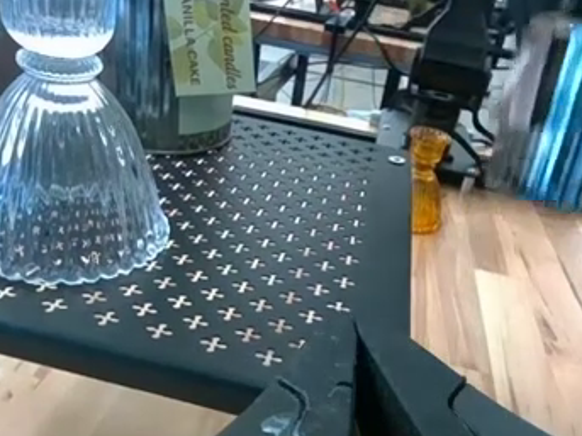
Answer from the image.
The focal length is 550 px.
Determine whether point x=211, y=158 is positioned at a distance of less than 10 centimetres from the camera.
no

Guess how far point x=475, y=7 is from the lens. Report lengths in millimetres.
581 millimetres

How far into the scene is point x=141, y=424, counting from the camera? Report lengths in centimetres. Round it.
29 centimetres

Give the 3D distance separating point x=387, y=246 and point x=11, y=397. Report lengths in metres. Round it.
0.22 metres

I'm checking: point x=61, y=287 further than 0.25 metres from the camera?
no

